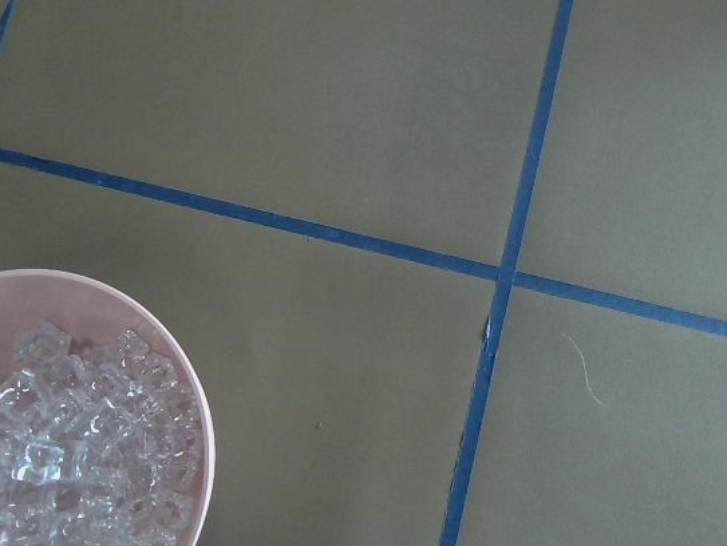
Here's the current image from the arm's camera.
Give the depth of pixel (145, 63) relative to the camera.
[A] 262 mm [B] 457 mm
[B]
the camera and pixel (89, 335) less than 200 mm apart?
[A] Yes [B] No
[B]
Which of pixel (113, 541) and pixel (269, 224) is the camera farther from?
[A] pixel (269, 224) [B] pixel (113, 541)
[A]
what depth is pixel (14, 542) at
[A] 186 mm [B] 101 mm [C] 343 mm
[C]
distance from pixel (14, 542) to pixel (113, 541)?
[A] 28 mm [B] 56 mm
[B]
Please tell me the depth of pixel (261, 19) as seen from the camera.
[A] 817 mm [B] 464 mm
[B]
